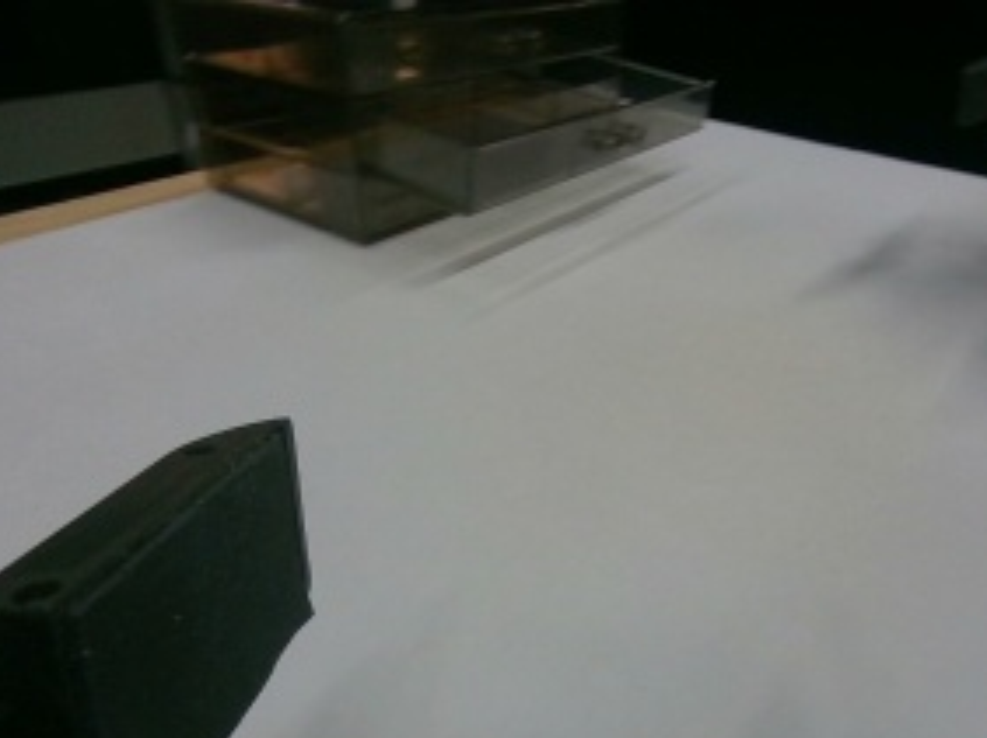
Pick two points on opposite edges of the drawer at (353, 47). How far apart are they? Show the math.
Physical size: about 25.2 cm
Edge pixels: (176, 47), (610, 47)
Size in pixels = 610 - 176 = 434 px
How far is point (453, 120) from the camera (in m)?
0.40
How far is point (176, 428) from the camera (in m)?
0.25
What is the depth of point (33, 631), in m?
0.06
